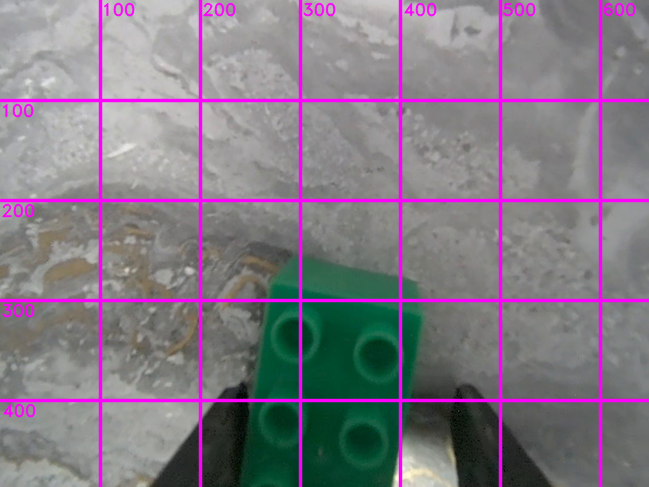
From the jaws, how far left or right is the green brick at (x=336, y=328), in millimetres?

4 mm to the left

